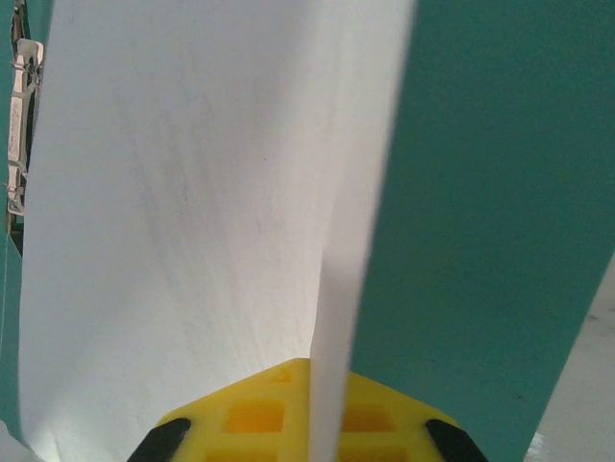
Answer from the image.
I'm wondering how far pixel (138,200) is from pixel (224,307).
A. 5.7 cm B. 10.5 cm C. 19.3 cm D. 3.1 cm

A

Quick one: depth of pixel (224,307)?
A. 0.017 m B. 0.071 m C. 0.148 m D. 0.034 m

C

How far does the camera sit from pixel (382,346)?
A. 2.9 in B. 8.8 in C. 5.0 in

C

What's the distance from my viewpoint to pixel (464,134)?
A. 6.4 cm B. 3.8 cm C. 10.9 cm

C

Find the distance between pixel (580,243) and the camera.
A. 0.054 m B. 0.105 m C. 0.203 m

B

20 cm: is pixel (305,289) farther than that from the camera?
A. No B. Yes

A

